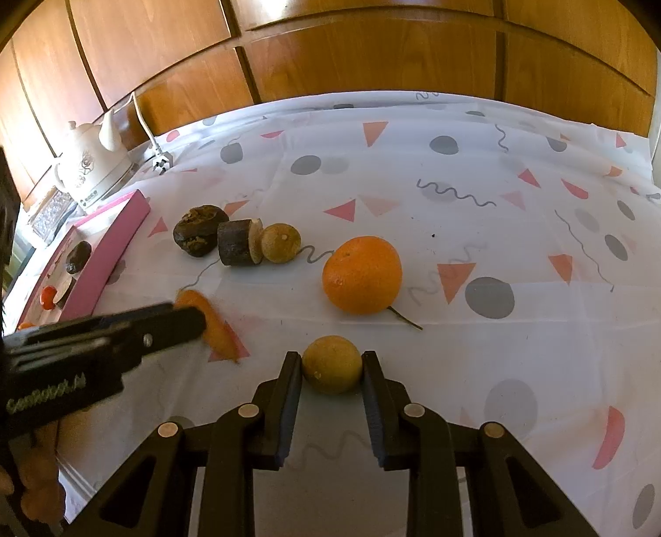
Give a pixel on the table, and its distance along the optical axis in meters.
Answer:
[511,245], 0.152 meters

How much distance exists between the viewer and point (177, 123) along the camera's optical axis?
410 mm

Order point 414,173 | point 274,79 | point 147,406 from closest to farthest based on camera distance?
point 147,406 → point 414,173 → point 274,79

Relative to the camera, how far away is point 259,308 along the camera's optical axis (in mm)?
152

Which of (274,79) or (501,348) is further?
(274,79)

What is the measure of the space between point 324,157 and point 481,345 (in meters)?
0.218

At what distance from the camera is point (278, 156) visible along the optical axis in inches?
10.57

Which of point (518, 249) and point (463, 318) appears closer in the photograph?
point (463, 318)

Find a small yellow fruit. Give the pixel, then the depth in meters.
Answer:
(332,363), 0.103 meters

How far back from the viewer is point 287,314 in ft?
0.479

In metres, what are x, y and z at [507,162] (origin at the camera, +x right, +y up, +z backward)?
(0.174, 0.109, -0.210)

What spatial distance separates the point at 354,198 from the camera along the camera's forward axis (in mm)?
207

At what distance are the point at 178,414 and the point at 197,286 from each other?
8.8cm

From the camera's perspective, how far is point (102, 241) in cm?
18.6

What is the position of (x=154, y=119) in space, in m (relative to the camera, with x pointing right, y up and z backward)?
(-0.354, 0.312, -0.400)

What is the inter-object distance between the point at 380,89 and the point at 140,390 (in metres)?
0.445

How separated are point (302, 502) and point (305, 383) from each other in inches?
2.25

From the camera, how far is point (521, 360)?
0.104m

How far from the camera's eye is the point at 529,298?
12.5 centimetres
